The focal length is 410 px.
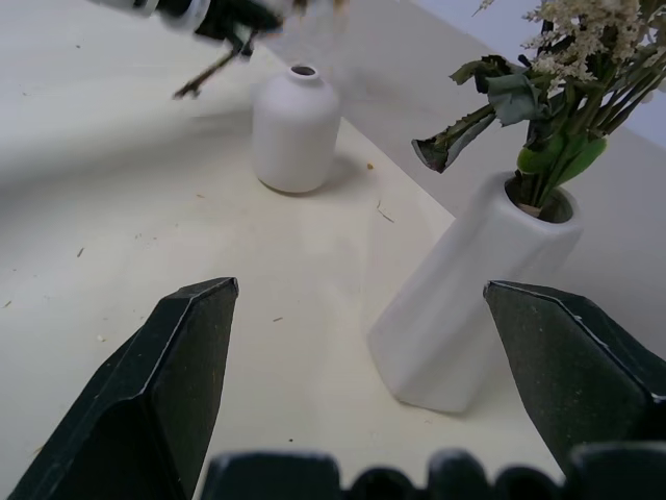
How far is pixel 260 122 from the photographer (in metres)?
0.33

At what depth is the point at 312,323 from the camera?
11.25 inches

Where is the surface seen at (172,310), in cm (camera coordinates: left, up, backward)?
(2.8, -1.1, -7.3)

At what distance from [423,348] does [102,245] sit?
9.15 inches

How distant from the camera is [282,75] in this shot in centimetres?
31.8

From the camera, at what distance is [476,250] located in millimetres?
186

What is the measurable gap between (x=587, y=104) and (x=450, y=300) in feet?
0.34

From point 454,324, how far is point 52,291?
0.25 meters

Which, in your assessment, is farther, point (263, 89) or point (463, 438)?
point (263, 89)

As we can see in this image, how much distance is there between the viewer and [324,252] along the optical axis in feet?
1.09

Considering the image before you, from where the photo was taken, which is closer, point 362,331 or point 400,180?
point 362,331

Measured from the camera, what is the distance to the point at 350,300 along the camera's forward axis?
1.002 feet

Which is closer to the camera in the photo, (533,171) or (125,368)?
(125,368)

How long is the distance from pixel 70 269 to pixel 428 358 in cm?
24.0

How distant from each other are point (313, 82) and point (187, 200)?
0.458 feet

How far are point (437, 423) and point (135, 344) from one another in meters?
0.23

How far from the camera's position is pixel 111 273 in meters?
0.28

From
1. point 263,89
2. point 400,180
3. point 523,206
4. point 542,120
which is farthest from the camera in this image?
point 400,180

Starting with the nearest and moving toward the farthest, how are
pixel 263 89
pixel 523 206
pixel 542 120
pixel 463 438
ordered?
pixel 542 120 → pixel 523 206 → pixel 463 438 → pixel 263 89

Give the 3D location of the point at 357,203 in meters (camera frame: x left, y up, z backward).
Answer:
(-0.027, 0.042, -0.380)

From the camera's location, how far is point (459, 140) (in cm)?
14.9

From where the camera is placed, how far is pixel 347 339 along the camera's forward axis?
0.28 meters

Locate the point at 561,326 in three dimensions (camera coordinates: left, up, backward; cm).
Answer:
(-4.3, -1.4, -7.5)
